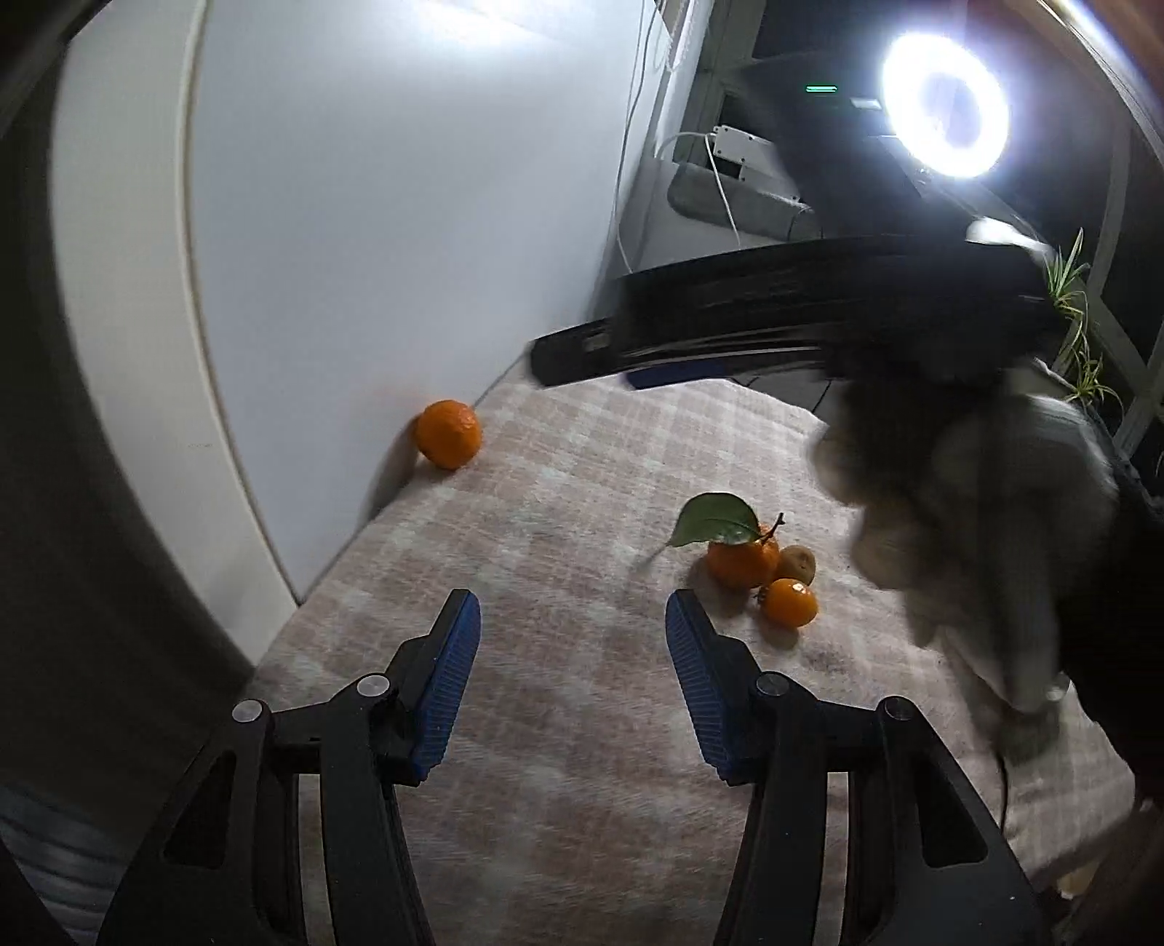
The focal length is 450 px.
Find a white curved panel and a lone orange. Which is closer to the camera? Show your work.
White curved panel: at (401, 255), depth ≈ 16.8 cm
Lone orange: at (448, 435), depth ≈ 23.4 cm
Compare the depths: 16.8 < 23.4
Closer to the camera: white curved panel
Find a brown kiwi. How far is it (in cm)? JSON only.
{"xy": [799, 562], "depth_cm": 21.4}
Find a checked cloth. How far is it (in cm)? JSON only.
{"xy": [583, 728], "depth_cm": 15.0}
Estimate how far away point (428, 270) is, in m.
0.20
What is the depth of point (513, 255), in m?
0.28
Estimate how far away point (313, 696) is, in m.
0.13
